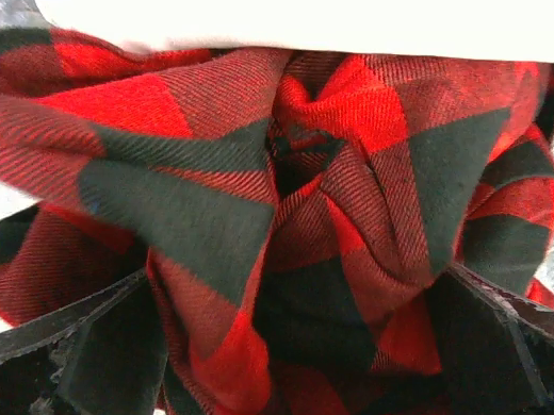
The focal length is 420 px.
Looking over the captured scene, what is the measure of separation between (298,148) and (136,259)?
0.061 meters

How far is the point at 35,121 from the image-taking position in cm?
8.2

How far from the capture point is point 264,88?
10.0cm

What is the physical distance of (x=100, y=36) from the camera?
0.367 feet

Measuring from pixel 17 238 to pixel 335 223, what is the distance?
0.295 feet

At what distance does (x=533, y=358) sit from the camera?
73mm

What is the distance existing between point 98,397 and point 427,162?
93mm

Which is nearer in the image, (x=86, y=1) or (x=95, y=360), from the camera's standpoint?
(x=95, y=360)

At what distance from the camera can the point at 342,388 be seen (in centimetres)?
12.0

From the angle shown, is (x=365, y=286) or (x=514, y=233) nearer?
(x=365, y=286)

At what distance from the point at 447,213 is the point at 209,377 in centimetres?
7.0

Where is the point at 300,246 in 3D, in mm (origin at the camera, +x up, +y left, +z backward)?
(-11, -7, -113)

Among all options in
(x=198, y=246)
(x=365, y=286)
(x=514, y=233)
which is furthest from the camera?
(x=514, y=233)

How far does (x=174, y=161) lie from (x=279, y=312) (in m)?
0.058

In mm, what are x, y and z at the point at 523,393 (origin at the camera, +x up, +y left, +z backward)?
(-36, -48, -77)

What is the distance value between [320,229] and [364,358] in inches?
1.62

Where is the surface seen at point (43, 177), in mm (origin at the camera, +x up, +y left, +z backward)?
(6, 45, -83)

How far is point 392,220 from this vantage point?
0.337 feet

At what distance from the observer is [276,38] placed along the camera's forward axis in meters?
0.102

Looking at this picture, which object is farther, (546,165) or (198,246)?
(546,165)

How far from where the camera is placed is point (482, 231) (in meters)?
0.151

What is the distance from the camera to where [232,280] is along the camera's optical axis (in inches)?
3.62

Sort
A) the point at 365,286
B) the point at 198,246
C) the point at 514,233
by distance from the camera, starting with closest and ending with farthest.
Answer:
the point at 198,246 < the point at 365,286 < the point at 514,233
